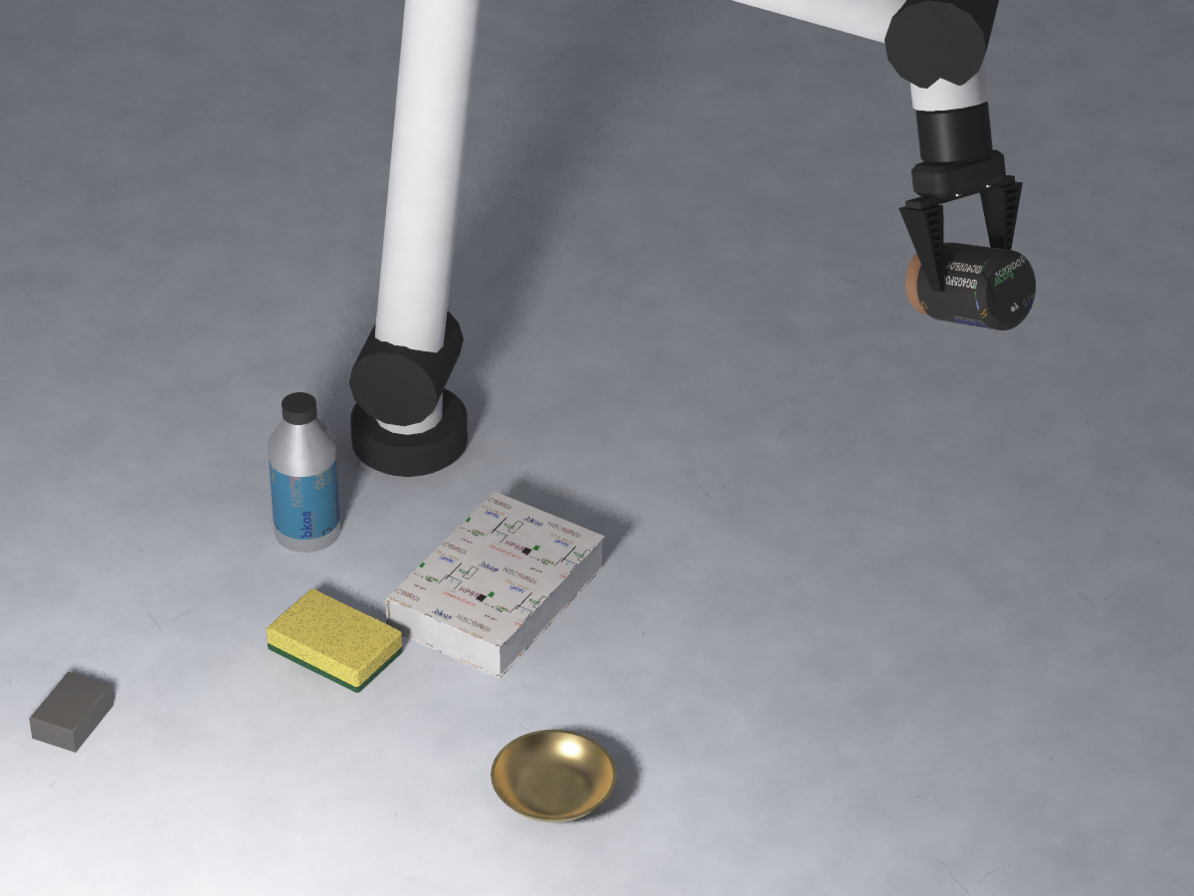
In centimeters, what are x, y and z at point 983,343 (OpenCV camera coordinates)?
(38.2, -10.3, 271.5)

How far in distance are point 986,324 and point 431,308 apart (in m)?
0.50

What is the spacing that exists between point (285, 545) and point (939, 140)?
26.97 inches

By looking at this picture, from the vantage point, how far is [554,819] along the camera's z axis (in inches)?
85.52

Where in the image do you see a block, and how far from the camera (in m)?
[71, 712], 2.256 m

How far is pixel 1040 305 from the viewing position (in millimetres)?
2768

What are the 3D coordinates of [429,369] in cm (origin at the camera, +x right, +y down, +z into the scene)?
(-15.1, -7.0, 247.0)

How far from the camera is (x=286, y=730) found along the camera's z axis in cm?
227.9

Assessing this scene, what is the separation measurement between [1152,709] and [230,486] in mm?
854

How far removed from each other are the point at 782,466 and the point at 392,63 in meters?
0.82

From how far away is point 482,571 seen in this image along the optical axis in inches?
93.86

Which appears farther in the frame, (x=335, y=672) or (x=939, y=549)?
(x=939, y=549)

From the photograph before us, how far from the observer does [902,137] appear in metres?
3.01

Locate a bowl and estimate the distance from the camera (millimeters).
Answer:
(553, 776), 2237 millimeters

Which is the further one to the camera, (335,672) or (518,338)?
(518,338)

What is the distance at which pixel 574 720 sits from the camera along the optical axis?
2293 millimetres

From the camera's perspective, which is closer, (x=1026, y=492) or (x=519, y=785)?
(x=519, y=785)

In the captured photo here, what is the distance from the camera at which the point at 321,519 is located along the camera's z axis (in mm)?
2437

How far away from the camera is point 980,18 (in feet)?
7.27
